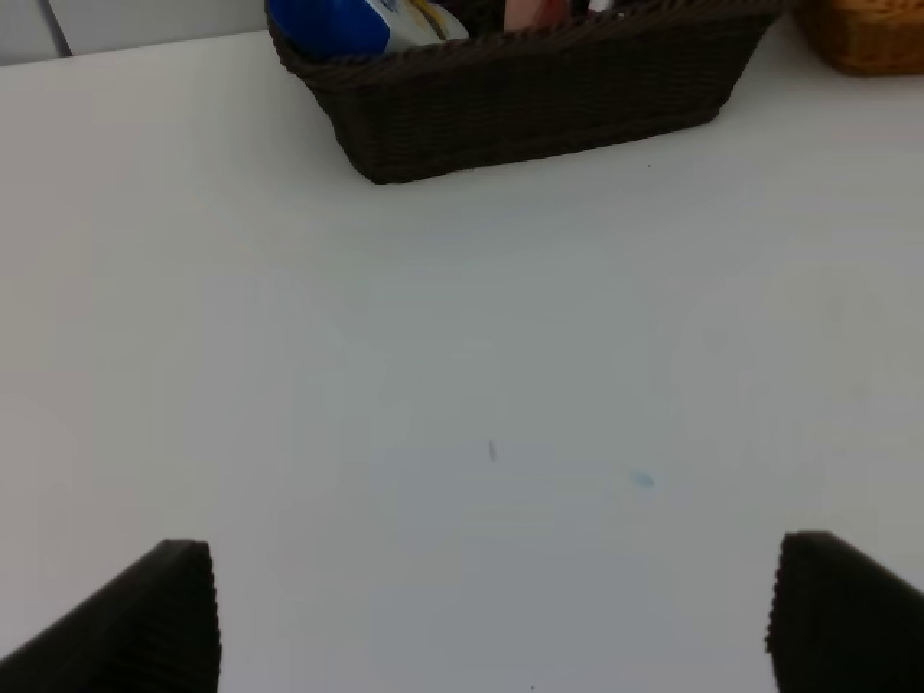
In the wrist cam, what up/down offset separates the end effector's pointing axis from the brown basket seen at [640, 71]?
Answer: up by 2.7 centimetres
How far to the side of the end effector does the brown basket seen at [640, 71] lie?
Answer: right by 9.5 centimetres
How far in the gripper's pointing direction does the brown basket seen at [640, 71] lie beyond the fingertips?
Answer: 41.5 centimetres
